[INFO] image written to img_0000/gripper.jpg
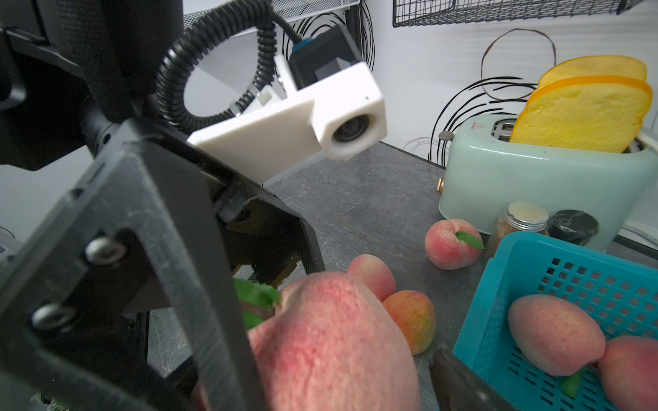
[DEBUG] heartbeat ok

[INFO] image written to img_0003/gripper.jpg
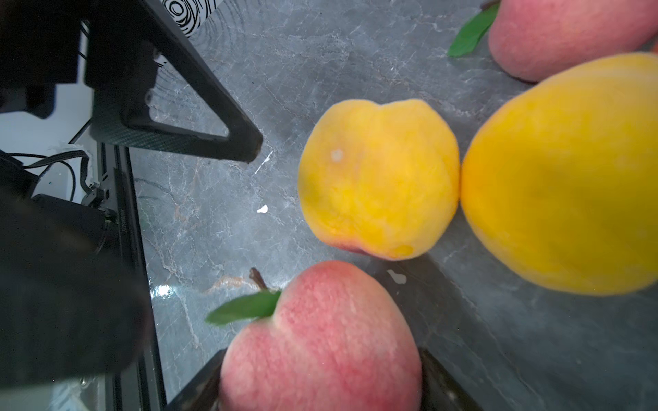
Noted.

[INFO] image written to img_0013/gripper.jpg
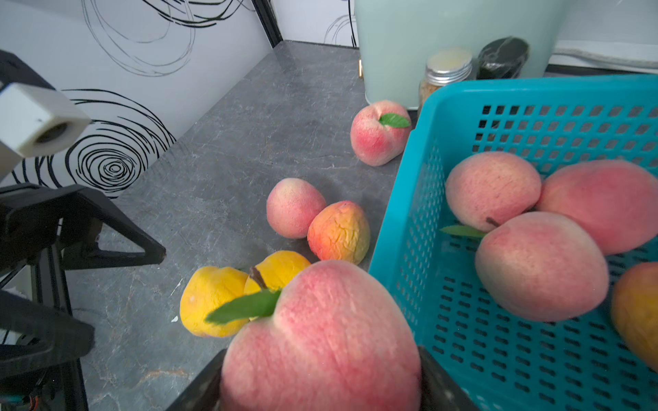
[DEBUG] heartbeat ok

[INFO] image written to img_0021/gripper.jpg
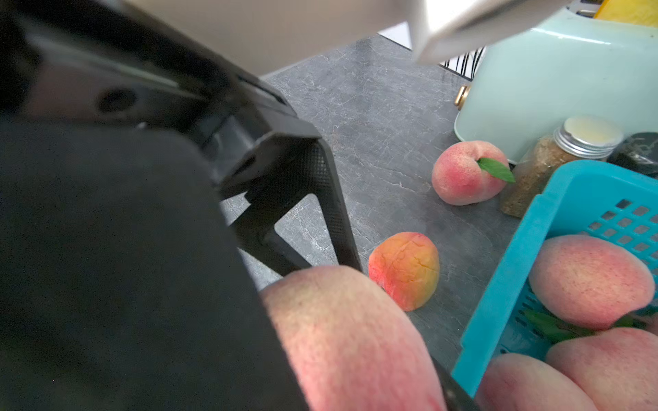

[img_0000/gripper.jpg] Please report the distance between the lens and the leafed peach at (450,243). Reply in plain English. Looking through the camera, the leafed peach at (450,243) is about 0.339 m away.
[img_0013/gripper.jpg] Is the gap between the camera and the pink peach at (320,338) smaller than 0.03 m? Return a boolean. False
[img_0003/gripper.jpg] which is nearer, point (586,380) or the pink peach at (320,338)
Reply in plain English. Looking at point (586,380) and the pink peach at (320,338), what sits nearer the lens is the pink peach at (320,338).
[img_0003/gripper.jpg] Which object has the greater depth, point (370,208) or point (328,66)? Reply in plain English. Depth comparison of point (370,208) and point (328,66): the farther is point (328,66).
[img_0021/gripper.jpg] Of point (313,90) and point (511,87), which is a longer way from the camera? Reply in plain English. From the camera's viewpoint, the farther of point (313,90) and point (511,87) is point (313,90).
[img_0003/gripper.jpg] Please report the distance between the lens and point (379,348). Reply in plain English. The distance from the camera to point (379,348) is 0.071 m.
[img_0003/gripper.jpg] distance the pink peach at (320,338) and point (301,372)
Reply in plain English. distance from the pink peach at (320,338) to point (301,372) is roughly 0.010 m
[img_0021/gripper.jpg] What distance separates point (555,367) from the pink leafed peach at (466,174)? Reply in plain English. From point (555,367) to the pink leafed peach at (466,174) it is 0.172 m.
